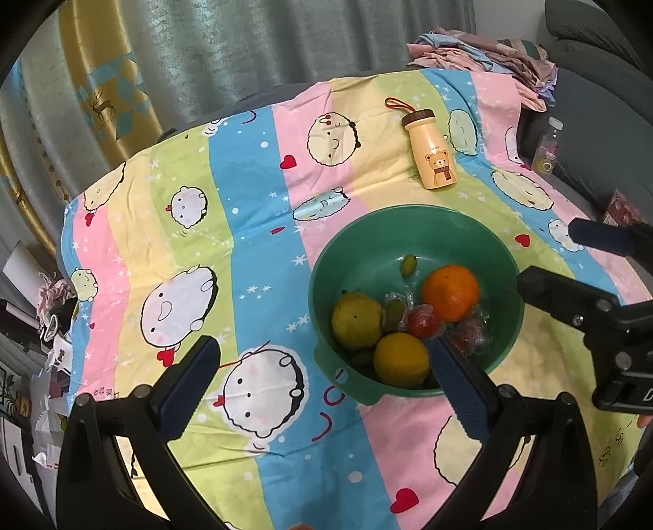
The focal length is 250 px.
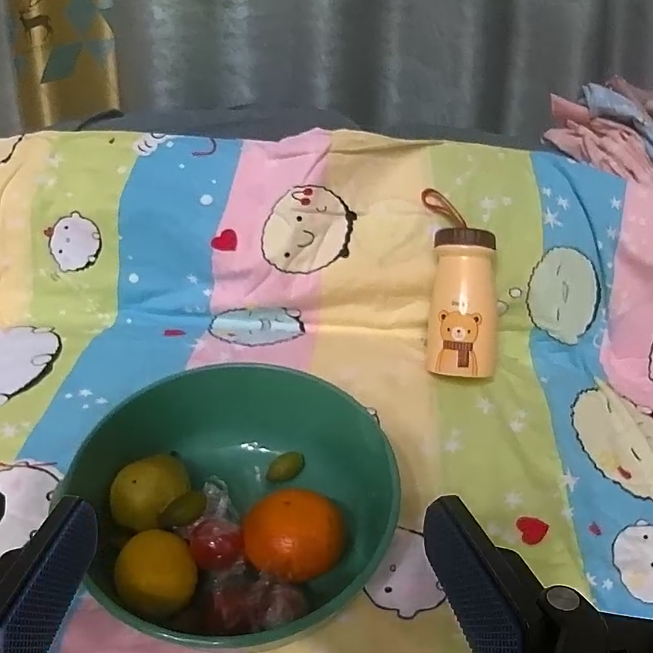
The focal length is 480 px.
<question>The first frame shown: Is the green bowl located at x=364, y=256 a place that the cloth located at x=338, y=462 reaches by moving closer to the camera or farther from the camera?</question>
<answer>farther</answer>
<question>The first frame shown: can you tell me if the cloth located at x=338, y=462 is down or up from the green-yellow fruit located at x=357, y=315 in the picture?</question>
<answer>down</answer>
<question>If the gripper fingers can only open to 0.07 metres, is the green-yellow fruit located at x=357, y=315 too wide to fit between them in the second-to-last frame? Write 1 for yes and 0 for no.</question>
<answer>0</answer>
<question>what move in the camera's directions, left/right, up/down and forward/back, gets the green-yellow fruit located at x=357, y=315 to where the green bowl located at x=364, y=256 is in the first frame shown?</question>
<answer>right by 0.015 metres, up by 0.058 metres, forward by 0.066 metres</answer>
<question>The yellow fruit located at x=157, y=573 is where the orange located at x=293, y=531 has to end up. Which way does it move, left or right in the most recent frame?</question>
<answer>left</answer>
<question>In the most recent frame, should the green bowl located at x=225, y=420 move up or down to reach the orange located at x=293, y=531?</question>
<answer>down</answer>
